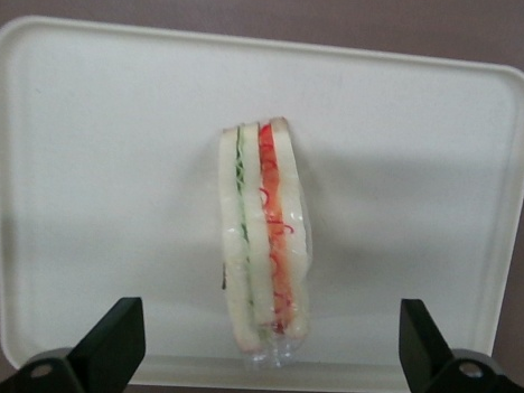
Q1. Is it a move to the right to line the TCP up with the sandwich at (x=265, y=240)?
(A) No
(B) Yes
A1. A

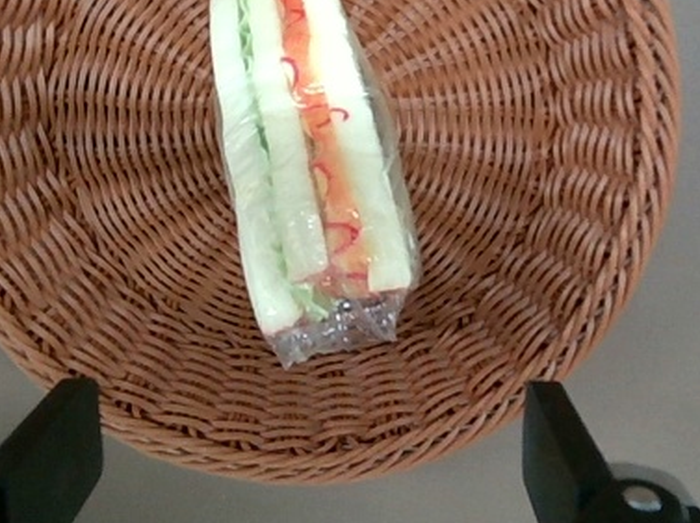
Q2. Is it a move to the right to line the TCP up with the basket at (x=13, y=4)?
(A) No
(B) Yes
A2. A

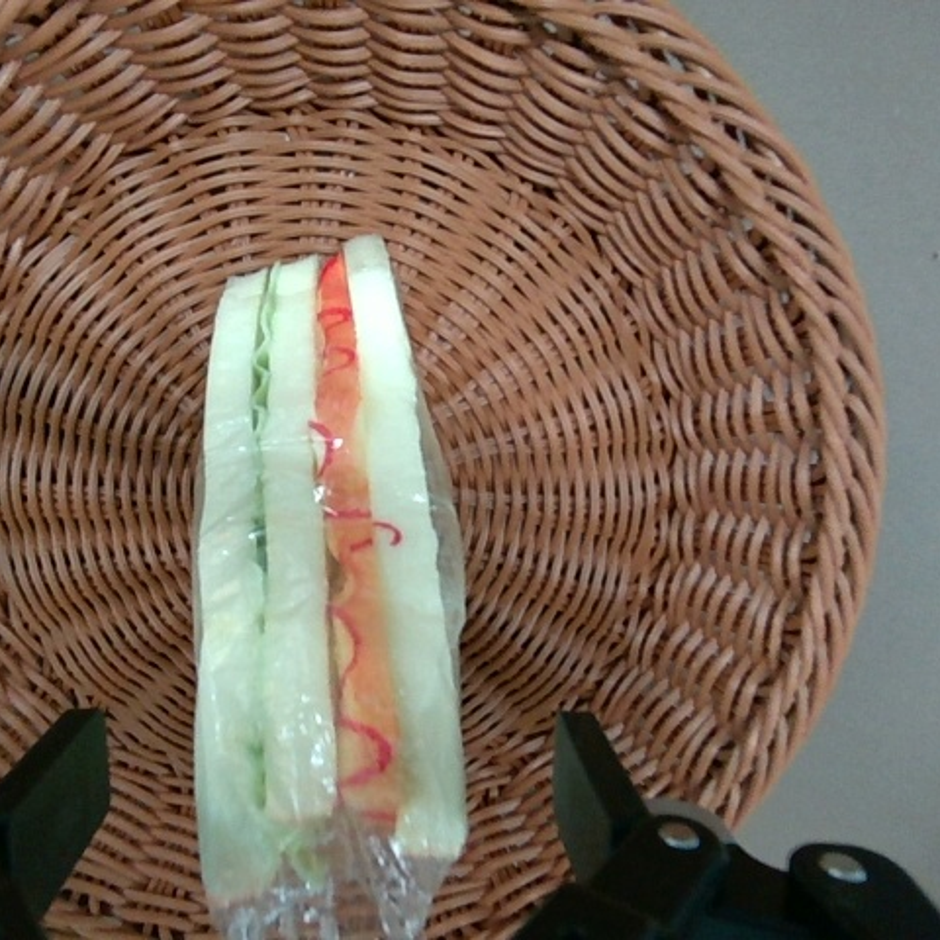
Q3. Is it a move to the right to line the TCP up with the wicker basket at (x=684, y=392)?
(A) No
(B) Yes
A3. B

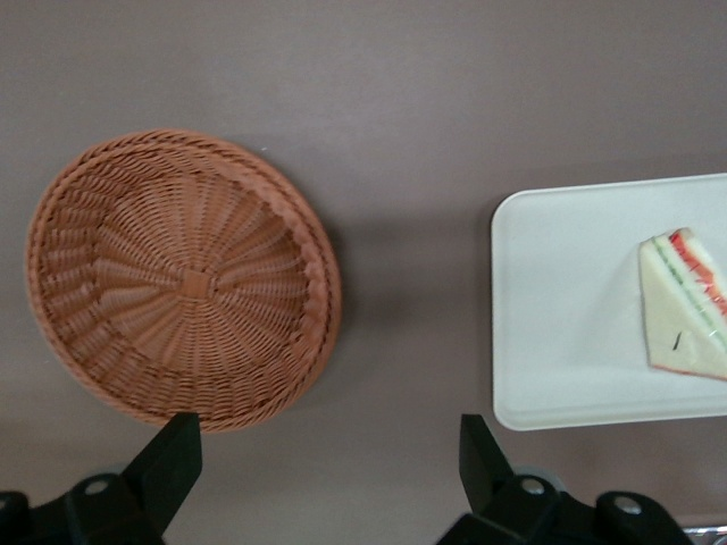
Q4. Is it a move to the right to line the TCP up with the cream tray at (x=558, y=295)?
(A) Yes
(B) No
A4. A

